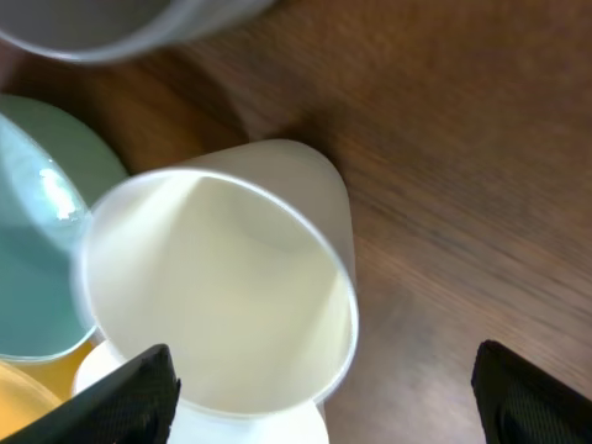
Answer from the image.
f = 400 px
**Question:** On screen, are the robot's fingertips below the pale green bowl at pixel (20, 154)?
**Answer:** Yes.

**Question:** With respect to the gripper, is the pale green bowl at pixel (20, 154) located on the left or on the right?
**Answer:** Left, judging by the image.

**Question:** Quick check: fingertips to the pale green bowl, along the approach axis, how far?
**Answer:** Roughly 11.1 centimetres.

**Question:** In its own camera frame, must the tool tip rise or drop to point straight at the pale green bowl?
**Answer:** Nudge it up.

